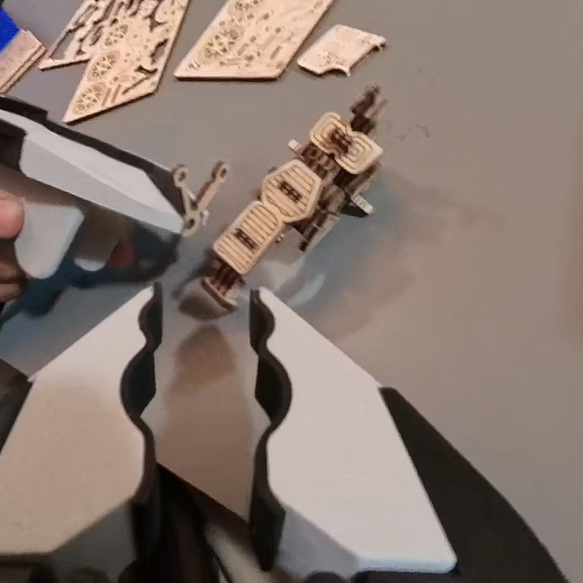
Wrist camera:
**Question:** what depth is point (243,430) at
In centimeters, please.
**Answer:** 16.2 centimeters

**Question:** Please estimate how far point (243,430) lies from point (292,459). In centimeters, please.
**Answer:** 9.0 centimeters

**Question:** What's the distance from my viewpoint to point (338,28)? In centimeters, please.
**Answer:** 26.1 centimeters

**Question:** I'd like the distance from the camera to point (127,294). In centimeters, please.
**Answer:** 22.3 centimeters

**Question:** How far back from the lens is point (292,459)? In centimeters, please.
**Answer:** 7.7 centimeters

